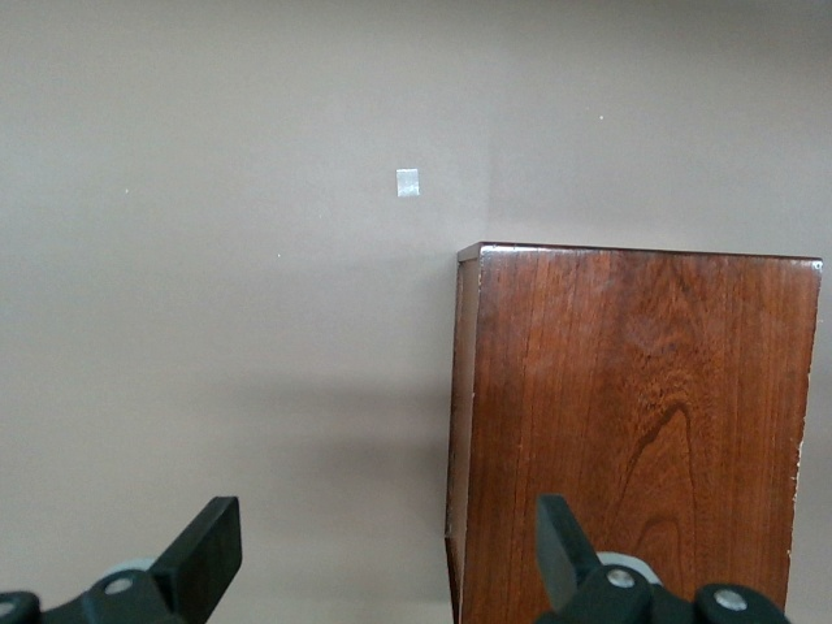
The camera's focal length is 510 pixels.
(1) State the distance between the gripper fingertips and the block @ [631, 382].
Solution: 10.6 inches.
